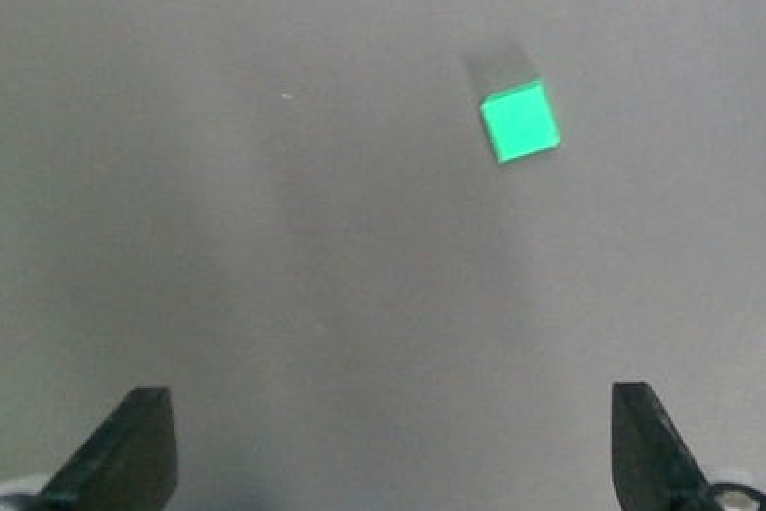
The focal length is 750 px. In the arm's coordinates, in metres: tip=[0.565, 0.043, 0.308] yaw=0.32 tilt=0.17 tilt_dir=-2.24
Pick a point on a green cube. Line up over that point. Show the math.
Green cube: at (518, 120)
Spot straight below the gripper: (497, 160)
Gap right in the picture ≈ 0.014 m
Gap up in the picture ≈ 0.027 m
Picture right, in the arm's axes = (cos(yaw), sin(yaw)) = (cos(0.32), sin(0.32)) = (0.949, 0.315)
Picture up, in the arm's axes = (-sin(yaw), cos(yaw)) = (-0.315, 0.949)
Move = gap right · picture right + gap up · picture up = 0.014 · (0.949, 0.315) + 0.027 · (-0.315, 0.949) = (0.005, 0.030) m
Goal = tip + move = (0.565, 0.043) + (0.005, 0.030) = (0.570, 0.073) m
Length of the move = √(0.005² + 0.030²) = 0.030 m
Already lined up (within 0.02 m)? 0.030 ≥ 0.02, so no
